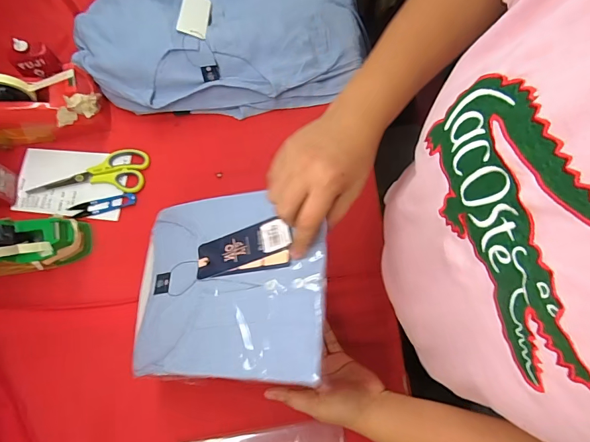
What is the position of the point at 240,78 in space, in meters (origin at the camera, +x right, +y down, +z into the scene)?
(-0.088, -0.231, 0.625)

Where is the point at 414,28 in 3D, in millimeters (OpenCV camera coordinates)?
(116, -187, 375)

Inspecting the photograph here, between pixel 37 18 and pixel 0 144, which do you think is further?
pixel 37 18

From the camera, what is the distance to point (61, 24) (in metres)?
0.696

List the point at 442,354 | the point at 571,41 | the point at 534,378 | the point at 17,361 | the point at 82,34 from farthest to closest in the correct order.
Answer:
1. the point at 82,34
2. the point at 17,361
3. the point at 442,354
4. the point at 534,378
5. the point at 571,41

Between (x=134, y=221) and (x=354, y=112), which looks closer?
(x=354, y=112)

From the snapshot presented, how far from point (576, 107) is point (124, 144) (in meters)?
0.605

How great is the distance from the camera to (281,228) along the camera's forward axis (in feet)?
1.389

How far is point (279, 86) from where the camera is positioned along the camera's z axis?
0.635 m

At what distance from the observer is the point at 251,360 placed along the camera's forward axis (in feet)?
1.244

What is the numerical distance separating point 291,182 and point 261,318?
0.141m

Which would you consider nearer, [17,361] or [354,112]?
[354,112]

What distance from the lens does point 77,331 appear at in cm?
56.3

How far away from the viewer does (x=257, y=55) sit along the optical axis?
0.639 m

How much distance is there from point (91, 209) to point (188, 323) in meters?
0.297

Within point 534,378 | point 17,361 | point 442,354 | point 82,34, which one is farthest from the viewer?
point 82,34

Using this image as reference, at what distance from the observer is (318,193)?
1.166 feet

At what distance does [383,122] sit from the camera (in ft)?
1.279

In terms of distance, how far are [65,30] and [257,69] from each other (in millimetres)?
368

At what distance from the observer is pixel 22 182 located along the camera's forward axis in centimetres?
61.2

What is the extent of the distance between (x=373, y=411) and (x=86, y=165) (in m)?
0.559

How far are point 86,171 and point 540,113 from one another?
61.5 centimetres

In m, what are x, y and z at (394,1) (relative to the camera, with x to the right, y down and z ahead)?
(0.274, -0.604, 1.060)
